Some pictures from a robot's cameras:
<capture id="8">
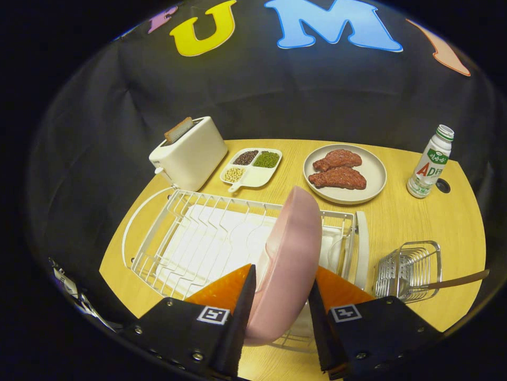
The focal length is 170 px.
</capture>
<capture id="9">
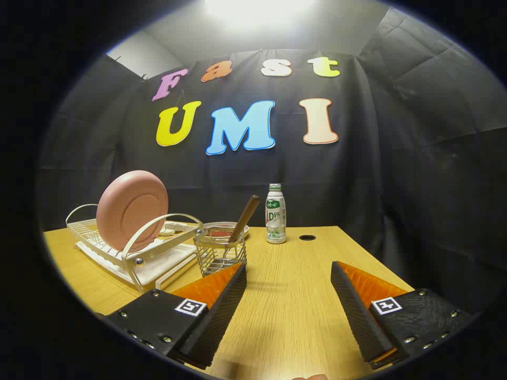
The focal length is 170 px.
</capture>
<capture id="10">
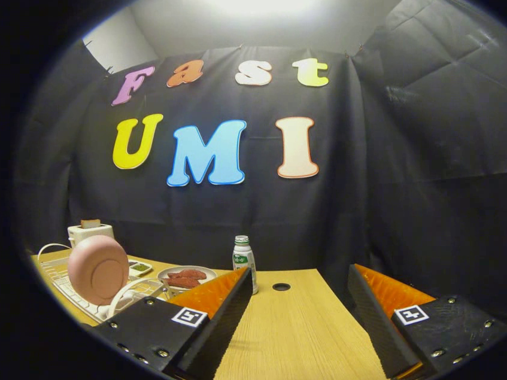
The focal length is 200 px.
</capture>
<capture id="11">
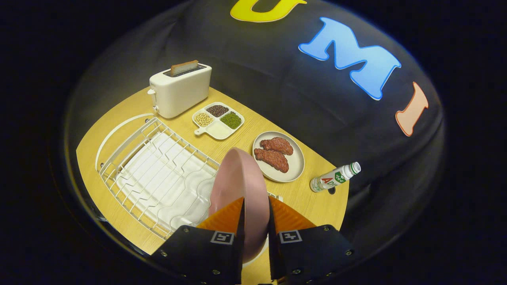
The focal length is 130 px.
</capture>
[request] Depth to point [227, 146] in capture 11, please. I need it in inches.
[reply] 15.9
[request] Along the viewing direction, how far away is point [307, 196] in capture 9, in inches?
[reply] 27.7
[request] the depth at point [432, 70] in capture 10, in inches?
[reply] 11.6
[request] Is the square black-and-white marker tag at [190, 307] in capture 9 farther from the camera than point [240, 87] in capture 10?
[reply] no
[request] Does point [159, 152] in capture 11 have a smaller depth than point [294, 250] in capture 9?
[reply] yes
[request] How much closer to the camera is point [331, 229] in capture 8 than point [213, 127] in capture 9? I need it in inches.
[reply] 22.2
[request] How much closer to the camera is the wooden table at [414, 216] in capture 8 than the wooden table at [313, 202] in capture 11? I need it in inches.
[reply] 6.0
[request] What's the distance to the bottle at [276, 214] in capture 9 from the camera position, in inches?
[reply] 18.8
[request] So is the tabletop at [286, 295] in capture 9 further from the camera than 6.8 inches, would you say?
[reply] yes
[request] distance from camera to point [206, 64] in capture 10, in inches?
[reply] 35.9
